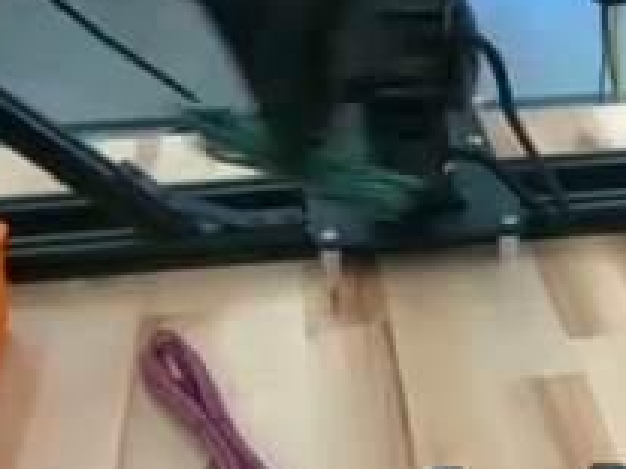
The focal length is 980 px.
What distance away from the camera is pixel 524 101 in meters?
2.83

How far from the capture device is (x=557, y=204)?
23.69 inches

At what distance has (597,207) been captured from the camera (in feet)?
1.96

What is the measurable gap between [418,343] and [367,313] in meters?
0.04

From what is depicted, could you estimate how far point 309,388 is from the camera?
1.623 ft

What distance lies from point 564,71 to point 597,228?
8.323ft

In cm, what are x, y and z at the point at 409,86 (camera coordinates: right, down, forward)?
(5.3, -7.8, 53.2)

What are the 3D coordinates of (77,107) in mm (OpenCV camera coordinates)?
(-644, -346, 2902)

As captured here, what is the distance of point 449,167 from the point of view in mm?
613

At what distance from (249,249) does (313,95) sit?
23.4 cm

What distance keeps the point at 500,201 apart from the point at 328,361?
158 millimetres

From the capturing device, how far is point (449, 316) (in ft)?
1.77

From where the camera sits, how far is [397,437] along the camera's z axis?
1.503ft

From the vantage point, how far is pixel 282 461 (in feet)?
1.48

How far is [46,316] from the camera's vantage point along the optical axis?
1.866 ft

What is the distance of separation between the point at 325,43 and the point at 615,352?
0.24 metres

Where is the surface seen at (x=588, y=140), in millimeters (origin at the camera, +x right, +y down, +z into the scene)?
(198, -67, 692)
